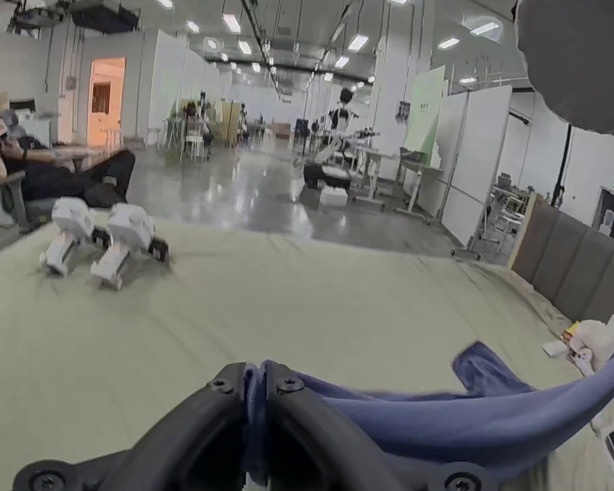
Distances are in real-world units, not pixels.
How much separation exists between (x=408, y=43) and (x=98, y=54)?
7.07 metres

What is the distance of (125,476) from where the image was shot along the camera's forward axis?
41 millimetres

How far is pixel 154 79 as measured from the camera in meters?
5.12

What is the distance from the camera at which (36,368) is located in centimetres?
30.5

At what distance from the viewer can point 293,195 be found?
146.94 inches

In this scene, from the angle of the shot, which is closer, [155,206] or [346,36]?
[155,206]

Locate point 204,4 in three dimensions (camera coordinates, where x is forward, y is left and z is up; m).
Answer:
(4.997, 2.156, 5.777)

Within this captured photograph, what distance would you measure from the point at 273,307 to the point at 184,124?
590.7 centimetres

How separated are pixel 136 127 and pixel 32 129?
4866mm

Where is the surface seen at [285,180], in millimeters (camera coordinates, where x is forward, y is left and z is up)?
(4465, 318, 1026)

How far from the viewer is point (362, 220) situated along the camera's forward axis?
128.48 inches

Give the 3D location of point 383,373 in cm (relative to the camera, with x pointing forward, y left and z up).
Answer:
(54.2, -16.1, -25.7)

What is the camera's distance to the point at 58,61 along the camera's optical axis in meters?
3.95

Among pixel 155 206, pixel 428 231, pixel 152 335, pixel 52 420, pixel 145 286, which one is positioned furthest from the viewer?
pixel 428 231

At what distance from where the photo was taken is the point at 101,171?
3.956 feet

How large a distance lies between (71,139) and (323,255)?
7420 mm

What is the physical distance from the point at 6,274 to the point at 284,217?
2.52m

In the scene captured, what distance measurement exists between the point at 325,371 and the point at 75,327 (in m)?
0.51

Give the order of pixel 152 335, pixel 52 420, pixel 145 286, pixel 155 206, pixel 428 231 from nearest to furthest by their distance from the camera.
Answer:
1. pixel 52 420
2. pixel 152 335
3. pixel 145 286
4. pixel 155 206
5. pixel 428 231

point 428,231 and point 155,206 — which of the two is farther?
point 428,231

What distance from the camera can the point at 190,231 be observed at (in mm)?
958

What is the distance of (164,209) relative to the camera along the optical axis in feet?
8.57

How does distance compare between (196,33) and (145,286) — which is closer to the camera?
(145,286)
